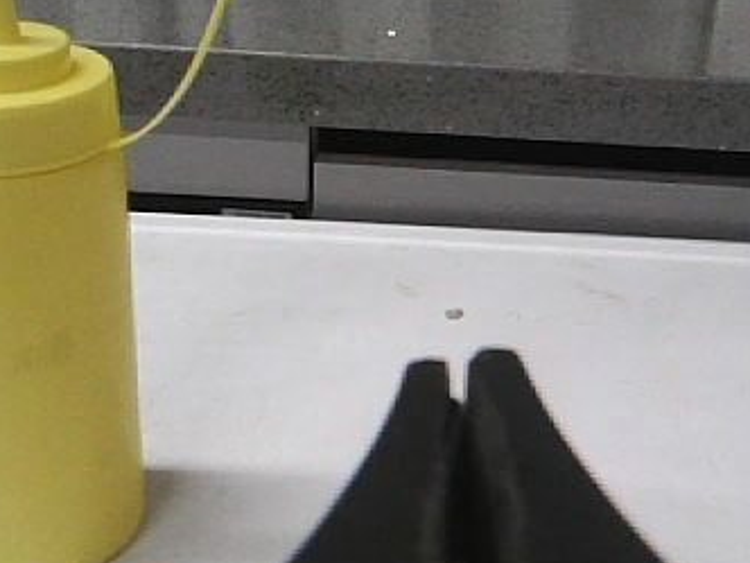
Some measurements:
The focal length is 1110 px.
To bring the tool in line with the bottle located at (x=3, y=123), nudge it left.
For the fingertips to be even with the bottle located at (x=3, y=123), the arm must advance 0.18 metres.
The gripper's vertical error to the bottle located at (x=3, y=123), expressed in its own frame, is 0.03 metres down.
